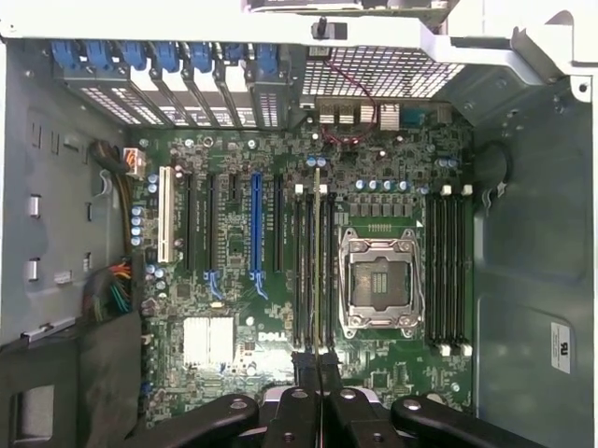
i need the depth for the processor socket near [378, 284]
Answer in inches. Reply in plain English. The depth is 13.5 in.
Looking at this photo, what's the depth of the green circuit board near [177, 289] (inches)? Reply in plain English. Roughly 13.3 in.
distance camera the surface at [177, 140]
Answer in inches. Reply in plain English. Its depth is about 13.5 in.
How far back from the lens is the surface at [47, 53] (inches)? Reply in plain English. Close to 8.9 in.
How far into the scene is the surface at [218, 206], counting from the camera (inches)? Reply in plain English. Somewhere near 13.5 in.
